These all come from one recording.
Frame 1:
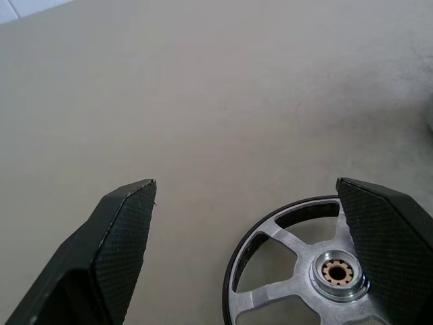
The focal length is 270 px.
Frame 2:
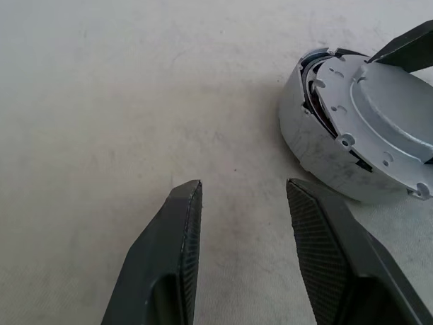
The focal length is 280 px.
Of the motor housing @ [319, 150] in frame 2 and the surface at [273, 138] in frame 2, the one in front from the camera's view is the motor housing @ [319, 150] in frame 2.
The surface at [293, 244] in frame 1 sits 11.2 centimeters from the camera.
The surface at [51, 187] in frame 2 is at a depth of 11.7 centimeters.
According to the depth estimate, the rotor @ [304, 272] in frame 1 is 10.3 centimeters from the camera.
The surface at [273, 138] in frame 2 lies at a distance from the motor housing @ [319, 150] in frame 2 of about 3.3 centimeters.
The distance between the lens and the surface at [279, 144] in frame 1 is 17.3 centimeters.
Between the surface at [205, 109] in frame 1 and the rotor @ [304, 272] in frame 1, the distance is 14.1 centimeters.
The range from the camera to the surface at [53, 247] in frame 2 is 10.3 centimeters.
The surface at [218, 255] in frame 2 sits 11.0 centimeters from the camera.
